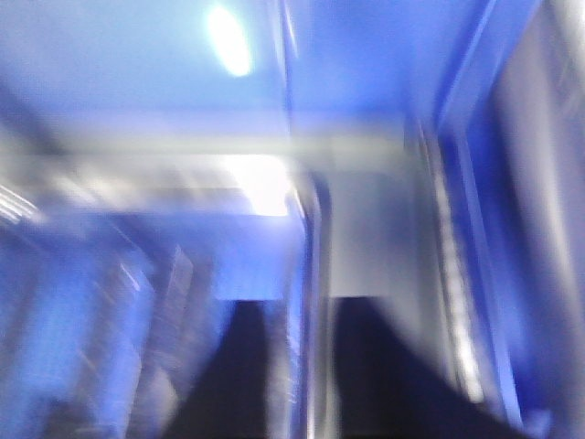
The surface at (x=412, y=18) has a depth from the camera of 23.8 cm.
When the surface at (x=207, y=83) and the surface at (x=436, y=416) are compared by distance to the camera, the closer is the surface at (x=436, y=416).
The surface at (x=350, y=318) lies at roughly 10.0 cm from the camera.
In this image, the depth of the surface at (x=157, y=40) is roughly 26.0 cm.
